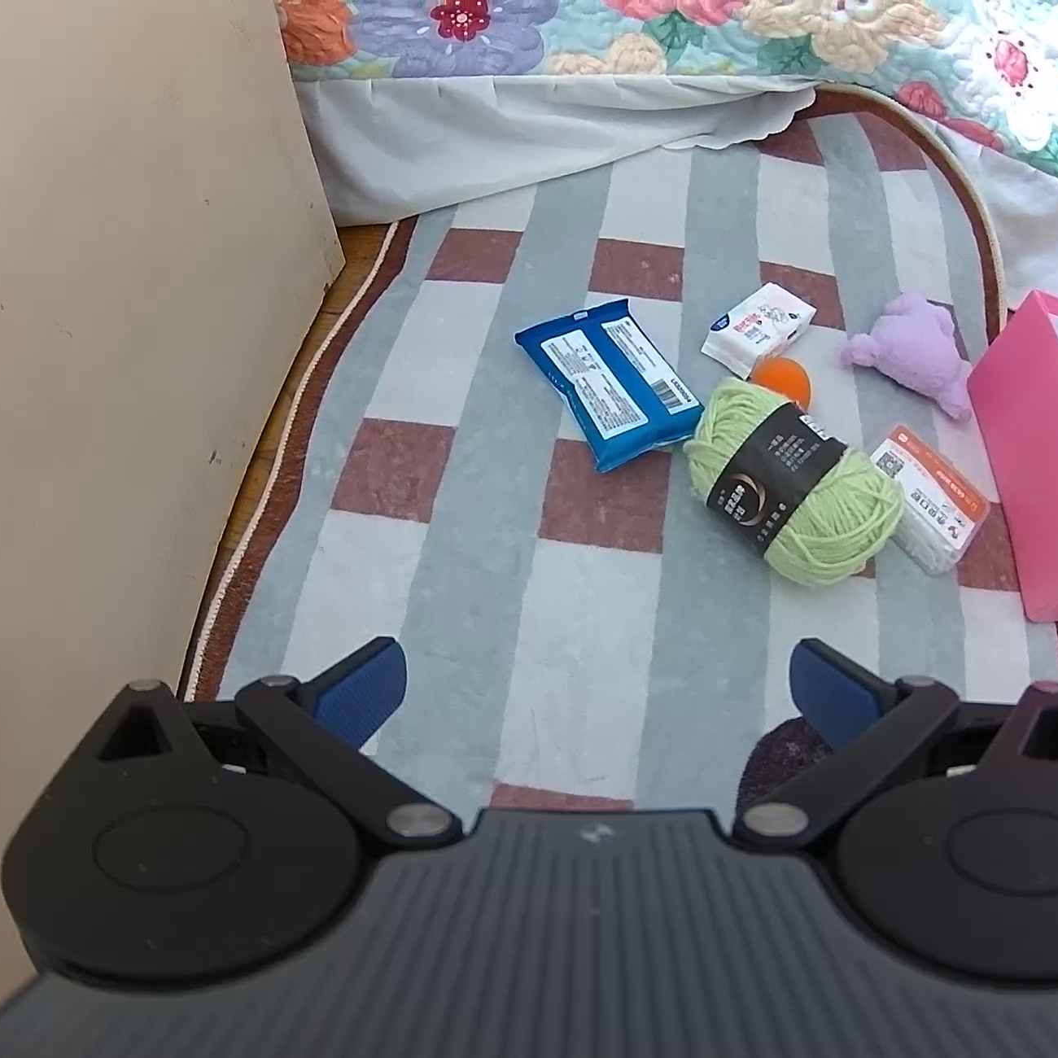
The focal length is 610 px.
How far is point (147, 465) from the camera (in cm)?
25.6
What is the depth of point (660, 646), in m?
0.316
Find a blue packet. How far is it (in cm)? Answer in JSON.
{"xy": [629, 402], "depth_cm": 36.1}
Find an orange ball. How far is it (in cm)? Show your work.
Location: (783, 376)
Endpoints: (758, 363), (811, 391)
Span in pixels = √((811 - 758)² + (391 - 363)²) = 60 px
True span ≈ 3.8 cm
Depth = focal length × true span / span in pixels = 610 × 3.8 / 60 = 38.6 cm
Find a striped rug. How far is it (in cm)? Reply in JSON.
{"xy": [597, 648], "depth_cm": 31.5}
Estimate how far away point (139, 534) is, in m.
0.254
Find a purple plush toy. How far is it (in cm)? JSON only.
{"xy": [910, 347], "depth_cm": 38.5}
